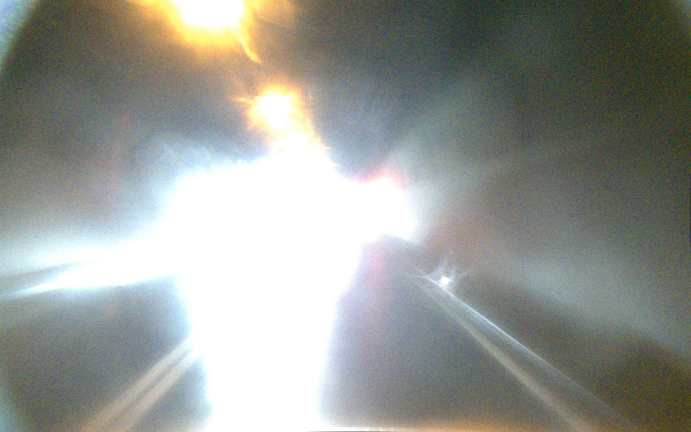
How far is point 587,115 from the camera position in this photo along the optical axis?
27.4ft

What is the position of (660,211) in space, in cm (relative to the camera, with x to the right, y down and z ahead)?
(345, -1, 649)

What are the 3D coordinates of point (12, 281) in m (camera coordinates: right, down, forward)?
(-6.77, 1.31, 11.63)

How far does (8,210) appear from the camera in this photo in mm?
11829

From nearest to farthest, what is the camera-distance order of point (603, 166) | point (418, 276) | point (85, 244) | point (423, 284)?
point (603, 166)
point (423, 284)
point (418, 276)
point (85, 244)

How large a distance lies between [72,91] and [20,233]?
12.2ft

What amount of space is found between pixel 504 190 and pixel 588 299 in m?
4.96

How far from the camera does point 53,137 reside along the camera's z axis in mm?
12671

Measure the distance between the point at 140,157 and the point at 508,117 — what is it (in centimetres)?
1318

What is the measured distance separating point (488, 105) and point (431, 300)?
178 inches

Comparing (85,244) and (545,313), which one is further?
(85,244)

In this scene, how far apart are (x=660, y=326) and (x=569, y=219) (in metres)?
3.00

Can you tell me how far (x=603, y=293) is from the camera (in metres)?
7.46

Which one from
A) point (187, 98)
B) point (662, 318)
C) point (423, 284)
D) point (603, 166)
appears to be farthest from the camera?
point (187, 98)

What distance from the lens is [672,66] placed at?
6.02m

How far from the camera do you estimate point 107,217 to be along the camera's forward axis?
677 inches

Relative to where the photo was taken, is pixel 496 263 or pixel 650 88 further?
pixel 496 263

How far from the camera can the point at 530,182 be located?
34.5 ft

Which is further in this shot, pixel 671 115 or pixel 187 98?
pixel 187 98

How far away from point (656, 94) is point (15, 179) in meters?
11.9

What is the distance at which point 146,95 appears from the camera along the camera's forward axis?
17035 mm

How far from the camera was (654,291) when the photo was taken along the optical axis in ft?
20.7

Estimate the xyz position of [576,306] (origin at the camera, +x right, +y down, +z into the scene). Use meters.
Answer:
(3.13, 1.24, 8.10)
